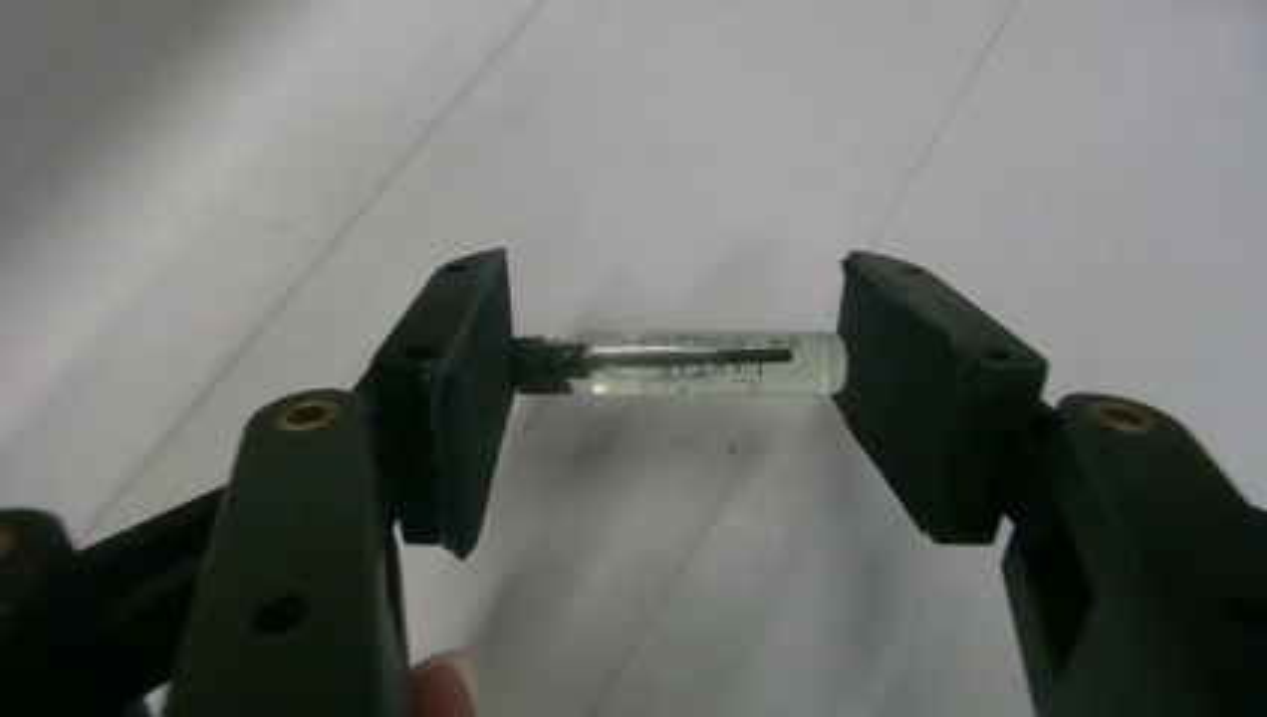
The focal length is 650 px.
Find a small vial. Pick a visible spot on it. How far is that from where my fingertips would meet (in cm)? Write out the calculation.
Where the fingertips would meet: at (662, 330), depth ≈ 10.8 cm
Small vial: at (652, 362), depth ≈ 9.1 cm
Forward = object depth - fingertip depth = 9.1 - 10.8 = -1.7 cm
Right of the fingertips ≈ -0.2 cm
Down from the fingertips ≈ 0.5 cm
Distance = √(forward² + right² + down²) = √((-1.7)² + (-0.2)² + 0.5²) = 1.8 cm
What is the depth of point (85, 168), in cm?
13.8
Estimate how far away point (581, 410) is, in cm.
12.3
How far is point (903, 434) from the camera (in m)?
0.091
